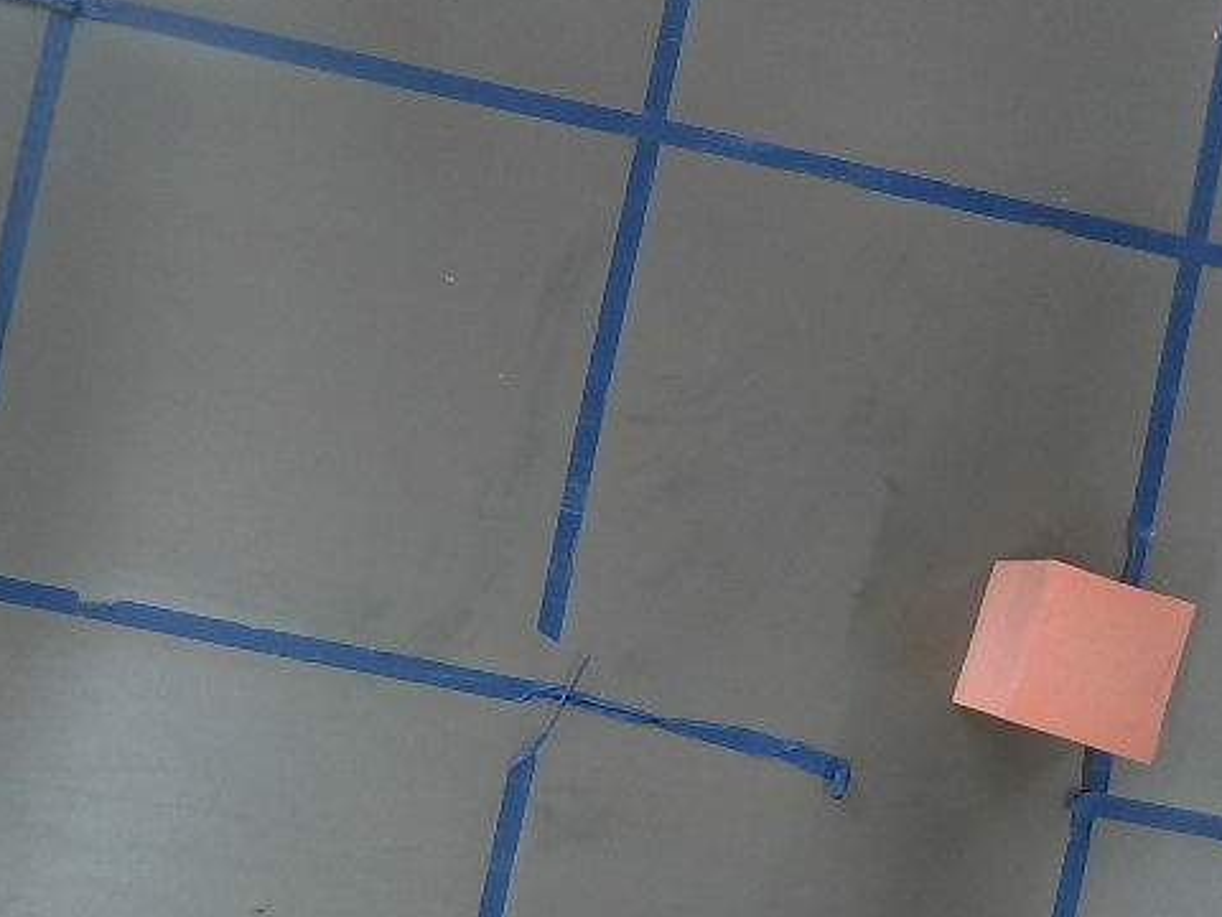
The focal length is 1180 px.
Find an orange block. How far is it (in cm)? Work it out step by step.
Location: (1073, 650)
Endpoints: (978, 624), (1173, 684)
Size in the image = √((1173 − 978)² + (684 − 624)²) = 204 px
Real size ≈ 7.6 cm
Depth = focal length × real size ÷ size in the image = 1180 × 7.6 ÷ 204 = 44.0 cm
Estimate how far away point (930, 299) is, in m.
0.493
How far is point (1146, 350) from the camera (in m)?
0.497
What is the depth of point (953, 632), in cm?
49.5
